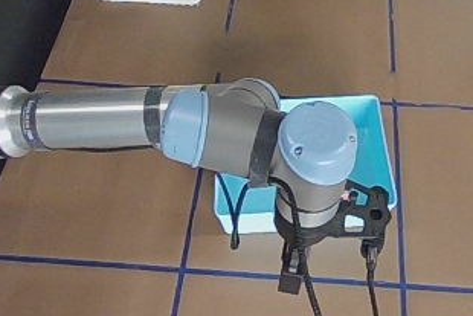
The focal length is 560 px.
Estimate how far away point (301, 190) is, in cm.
56.0
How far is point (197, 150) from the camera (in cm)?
55.4
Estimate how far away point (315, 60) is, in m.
1.310
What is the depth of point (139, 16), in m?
1.391
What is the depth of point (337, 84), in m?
1.267
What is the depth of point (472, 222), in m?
1.079
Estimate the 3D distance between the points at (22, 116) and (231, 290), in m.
0.488
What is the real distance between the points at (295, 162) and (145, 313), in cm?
60.0
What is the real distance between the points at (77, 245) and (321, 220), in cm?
62.1
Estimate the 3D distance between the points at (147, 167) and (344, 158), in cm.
71.4
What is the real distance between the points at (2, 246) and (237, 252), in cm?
43.9
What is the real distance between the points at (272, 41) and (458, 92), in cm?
44.3
